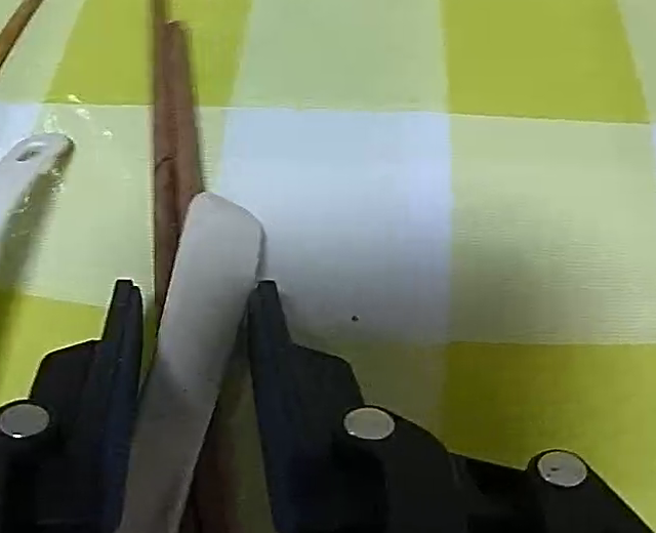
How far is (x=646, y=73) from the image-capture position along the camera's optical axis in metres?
0.15

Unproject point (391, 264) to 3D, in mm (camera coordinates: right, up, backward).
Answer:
(14, 0, -140)

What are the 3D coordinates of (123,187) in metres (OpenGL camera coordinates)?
(-0.051, 0.019, -0.151)

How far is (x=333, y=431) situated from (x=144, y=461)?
0.04 m

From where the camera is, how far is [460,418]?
12.6 centimetres

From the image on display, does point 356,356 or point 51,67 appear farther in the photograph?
point 51,67

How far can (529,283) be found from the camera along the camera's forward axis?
13.6 centimetres

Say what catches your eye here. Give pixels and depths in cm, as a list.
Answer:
- checked desk (598, 138): 14.9 cm
- white ceramic soup spoon (188, 343): 12.2 cm

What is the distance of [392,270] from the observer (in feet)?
0.46

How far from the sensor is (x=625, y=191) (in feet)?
0.47

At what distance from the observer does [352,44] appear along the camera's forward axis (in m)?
0.17

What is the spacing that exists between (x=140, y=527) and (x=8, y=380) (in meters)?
0.05

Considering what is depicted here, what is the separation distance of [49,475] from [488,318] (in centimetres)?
9.3

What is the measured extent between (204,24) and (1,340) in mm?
105

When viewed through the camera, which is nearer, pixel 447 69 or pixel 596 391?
pixel 596 391

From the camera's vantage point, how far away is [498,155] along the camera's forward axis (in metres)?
0.15

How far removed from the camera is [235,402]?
0.13 meters
